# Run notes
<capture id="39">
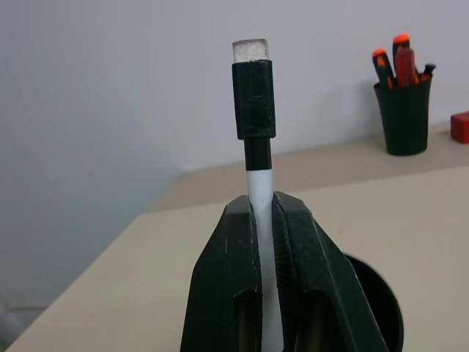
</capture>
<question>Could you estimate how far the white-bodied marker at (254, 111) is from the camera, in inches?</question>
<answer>About 4 inches.</answer>
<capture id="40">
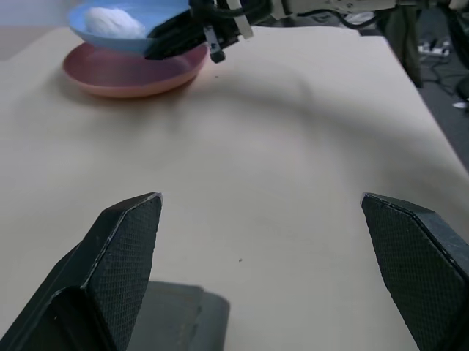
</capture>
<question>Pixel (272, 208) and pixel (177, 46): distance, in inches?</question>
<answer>About 9 inches.</answer>
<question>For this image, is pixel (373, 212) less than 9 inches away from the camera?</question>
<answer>Yes.</answer>
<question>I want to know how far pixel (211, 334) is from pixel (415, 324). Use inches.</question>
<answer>About 4 inches.</answer>
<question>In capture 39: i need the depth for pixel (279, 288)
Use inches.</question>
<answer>About 3 inches.</answer>
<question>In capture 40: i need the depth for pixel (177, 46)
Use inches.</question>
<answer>About 13 inches.</answer>
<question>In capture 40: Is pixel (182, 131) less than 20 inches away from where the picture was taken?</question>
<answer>Yes.</answer>
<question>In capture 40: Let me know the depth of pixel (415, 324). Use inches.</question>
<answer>About 3 inches.</answer>
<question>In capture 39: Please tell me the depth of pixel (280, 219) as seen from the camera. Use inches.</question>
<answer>About 3 inches.</answer>
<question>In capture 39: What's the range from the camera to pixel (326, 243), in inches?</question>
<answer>About 3 inches.</answer>
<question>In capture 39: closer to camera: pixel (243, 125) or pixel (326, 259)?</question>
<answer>Pixel (326, 259).</answer>
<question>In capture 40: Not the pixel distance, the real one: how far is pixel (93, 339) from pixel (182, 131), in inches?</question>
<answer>About 10 inches.</answer>
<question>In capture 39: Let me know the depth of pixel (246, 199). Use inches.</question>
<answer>About 4 inches.</answer>
